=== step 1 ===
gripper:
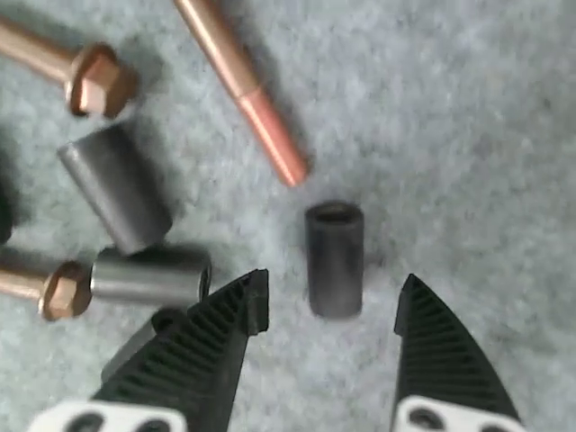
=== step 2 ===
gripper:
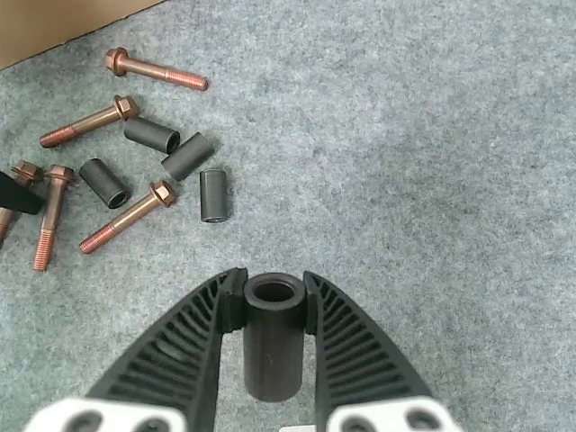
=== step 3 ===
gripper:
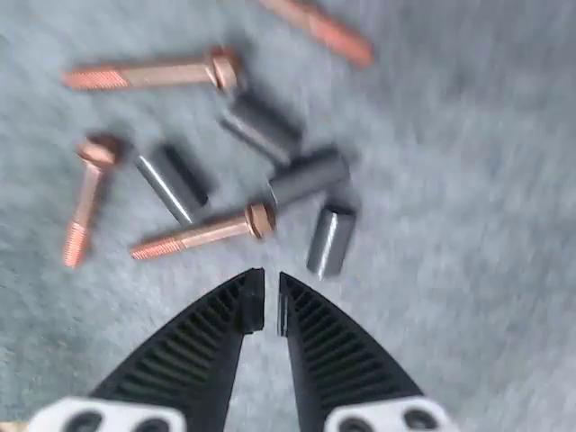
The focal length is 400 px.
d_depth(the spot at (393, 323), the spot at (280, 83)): 2 inches
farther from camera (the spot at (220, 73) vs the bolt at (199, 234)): The bolt at (199, 234)
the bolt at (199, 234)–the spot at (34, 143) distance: 3 inches
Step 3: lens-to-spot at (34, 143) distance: 7 inches
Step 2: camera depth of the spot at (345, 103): 12 inches
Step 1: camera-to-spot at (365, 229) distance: 5 inches
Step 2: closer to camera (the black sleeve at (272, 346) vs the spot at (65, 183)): The black sleeve at (272, 346)
